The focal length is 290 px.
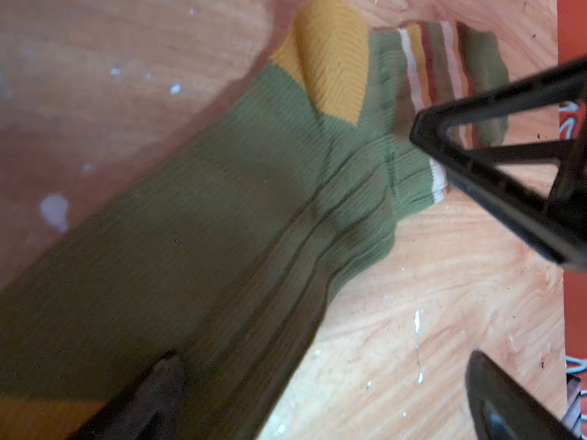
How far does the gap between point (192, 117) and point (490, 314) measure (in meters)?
0.256

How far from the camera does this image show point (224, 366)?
109 millimetres

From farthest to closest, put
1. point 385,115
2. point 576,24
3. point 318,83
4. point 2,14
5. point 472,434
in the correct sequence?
point 576,24 → point 472,434 → point 385,115 → point 318,83 → point 2,14

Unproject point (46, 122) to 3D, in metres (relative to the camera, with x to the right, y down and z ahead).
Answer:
(-0.068, -0.026, 0.086)

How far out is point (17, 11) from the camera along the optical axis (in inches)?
3.23

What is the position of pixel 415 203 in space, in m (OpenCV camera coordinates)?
(0.072, -0.010, 0.165)

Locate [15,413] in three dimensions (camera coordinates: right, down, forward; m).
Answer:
(-0.070, 0.045, 0.084)

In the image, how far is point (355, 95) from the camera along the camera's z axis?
123mm

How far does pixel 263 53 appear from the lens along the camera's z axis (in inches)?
4.65

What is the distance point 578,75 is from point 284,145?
4.07 inches

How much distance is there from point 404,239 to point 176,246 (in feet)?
0.408

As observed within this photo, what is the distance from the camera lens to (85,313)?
3.54 inches

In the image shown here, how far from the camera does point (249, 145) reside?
111 millimetres

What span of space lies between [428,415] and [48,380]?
0.197 m

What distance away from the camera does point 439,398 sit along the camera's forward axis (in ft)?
0.631

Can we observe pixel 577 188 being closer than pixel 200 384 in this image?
Yes

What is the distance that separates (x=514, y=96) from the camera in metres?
0.100

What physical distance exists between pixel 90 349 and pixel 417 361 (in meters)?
0.167

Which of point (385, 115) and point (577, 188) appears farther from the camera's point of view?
point (385, 115)

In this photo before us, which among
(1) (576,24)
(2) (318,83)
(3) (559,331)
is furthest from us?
(1) (576,24)

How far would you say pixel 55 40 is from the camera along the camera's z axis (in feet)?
0.283

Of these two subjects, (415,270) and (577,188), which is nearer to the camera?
(577,188)

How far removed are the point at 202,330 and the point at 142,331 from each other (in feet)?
0.060
